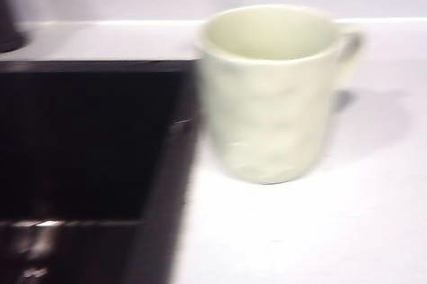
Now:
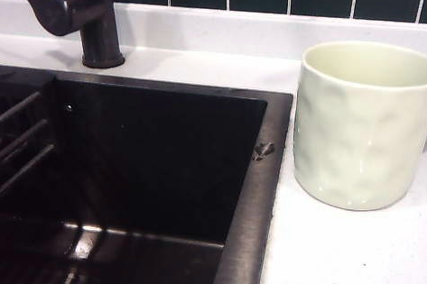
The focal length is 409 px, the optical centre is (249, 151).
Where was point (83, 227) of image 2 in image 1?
[13, 224]
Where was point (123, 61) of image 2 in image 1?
[27, 41]
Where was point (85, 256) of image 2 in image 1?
[21, 254]
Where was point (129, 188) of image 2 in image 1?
[57, 177]
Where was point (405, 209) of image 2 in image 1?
[320, 175]
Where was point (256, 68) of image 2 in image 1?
[174, 33]
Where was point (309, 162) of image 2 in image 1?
[218, 142]
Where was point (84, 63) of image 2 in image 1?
out of view
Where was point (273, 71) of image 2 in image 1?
[191, 36]
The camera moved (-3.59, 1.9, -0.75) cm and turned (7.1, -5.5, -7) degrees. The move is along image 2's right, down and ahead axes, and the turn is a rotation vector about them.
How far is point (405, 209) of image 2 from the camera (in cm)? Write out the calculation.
Match in image 1: (320, 175)
Lens distortion: small
With the camera's turn undone = (320, 175) rotated by (-7.1, 5.5, 7) degrees = (356, 239)
Disparity in x = 356 - 405 = -49 px
Pixels from centre = 356 - 249 = 107 px
Depth = (focal length × move right - pixels from centre × move ahead) / disparity = (409 × (-3.59) - 107 × (-0.75)) / (-49) = (-1468.31 - (-80.25)) / (-49) = -1388.06 / (-49) = 28.3 cm
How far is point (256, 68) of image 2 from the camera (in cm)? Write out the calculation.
Match in image 1: (174, 33)
Lens distortion: small
With the camera's turn undone = (174, 33) rotated by (-7.1, 5.5, 7) degrees = (227, 82)
Disparity in x = 227 - 256 = -29 px
Pixels from centre = 227 - 249 = -22 px
Depth = (focal length × move right - pixels from centre × move ahead) / disparity = (409 × (-3.59) - (-22) × (-0.75)) / (-29) = (-1468.31 - 16.5) / (-29) = -1484.81 / (-29) = 51.2 cm
